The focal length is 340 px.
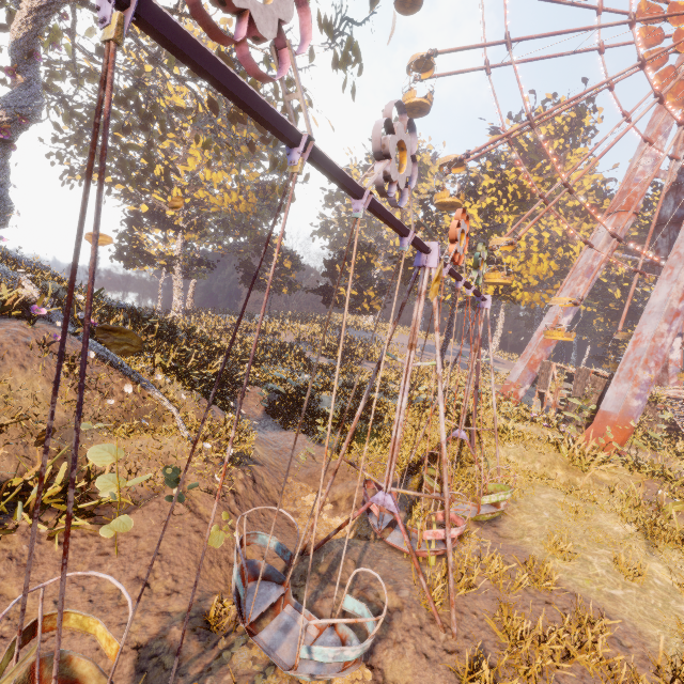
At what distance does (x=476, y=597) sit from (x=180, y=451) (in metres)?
6.85

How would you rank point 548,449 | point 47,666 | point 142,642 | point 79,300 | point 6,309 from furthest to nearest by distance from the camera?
1. point 548,449
2. point 79,300
3. point 6,309
4. point 142,642
5. point 47,666

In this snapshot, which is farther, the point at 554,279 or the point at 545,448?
the point at 554,279

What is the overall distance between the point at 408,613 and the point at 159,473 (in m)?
5.72

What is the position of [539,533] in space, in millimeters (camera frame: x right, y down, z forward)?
(5167, 5027, 8961)

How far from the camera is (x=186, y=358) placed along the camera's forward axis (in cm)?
1477

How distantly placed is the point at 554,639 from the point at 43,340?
11.9 metres

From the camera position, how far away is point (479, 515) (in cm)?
884

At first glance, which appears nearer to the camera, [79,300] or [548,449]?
[79,300]

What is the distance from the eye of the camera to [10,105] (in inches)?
478

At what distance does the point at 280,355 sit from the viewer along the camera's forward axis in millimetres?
28359

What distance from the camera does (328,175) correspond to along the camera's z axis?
3.26m

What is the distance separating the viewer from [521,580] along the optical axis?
6.59m

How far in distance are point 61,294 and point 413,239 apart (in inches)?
475

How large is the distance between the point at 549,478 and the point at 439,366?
34.3ft

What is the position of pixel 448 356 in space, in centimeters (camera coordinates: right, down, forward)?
(1409, 191, 4531)

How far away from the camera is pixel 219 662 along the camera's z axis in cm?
488

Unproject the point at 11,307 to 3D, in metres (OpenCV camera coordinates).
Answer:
(-8.59, -0.90, 8.88)

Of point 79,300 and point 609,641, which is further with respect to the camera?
point 79,300

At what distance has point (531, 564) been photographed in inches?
289

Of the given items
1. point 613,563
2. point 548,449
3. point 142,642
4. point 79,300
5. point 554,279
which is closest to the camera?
point 142,642

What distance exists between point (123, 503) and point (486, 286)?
30.0 meters

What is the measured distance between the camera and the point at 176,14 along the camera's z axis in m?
14.0
